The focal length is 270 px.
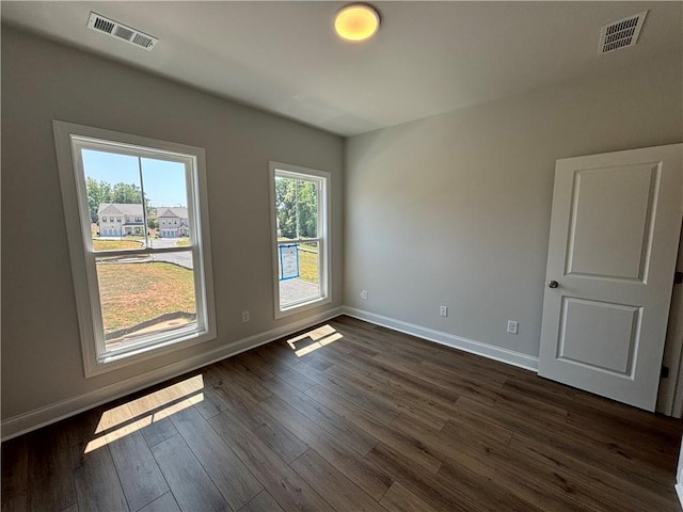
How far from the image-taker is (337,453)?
1719 mm

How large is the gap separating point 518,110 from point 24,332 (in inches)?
171

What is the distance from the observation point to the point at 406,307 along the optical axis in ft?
11.7

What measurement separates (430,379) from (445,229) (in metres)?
1.61

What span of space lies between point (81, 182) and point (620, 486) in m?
3.96

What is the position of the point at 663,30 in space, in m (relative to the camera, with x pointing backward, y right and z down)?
(-1.70, 2.01, -1.41)

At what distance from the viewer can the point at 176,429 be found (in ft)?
6.30

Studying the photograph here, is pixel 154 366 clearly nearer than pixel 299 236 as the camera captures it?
Yes

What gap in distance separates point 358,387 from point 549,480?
135 centimetres

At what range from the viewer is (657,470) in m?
1.59

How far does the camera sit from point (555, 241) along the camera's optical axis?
7.89ft

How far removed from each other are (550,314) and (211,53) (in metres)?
3.52

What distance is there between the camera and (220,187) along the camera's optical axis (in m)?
2.75

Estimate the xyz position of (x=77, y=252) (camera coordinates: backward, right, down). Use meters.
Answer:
(-2.01, -1.95, -0.03)

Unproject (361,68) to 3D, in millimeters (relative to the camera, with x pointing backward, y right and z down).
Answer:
(-2164, 157, -1488)

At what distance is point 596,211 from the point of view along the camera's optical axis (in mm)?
2203

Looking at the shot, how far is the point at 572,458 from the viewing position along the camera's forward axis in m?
1.69

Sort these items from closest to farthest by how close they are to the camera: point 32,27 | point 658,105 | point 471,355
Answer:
point 32,27 → point 658,105 → point 471,355

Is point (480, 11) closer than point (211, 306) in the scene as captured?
Yes

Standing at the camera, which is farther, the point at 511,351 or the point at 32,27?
the point at 511,351

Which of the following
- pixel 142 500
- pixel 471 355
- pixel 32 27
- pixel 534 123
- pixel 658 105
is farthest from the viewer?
pixel 471 355

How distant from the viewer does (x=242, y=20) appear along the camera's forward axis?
5.44ft

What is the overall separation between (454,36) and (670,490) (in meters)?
2.91
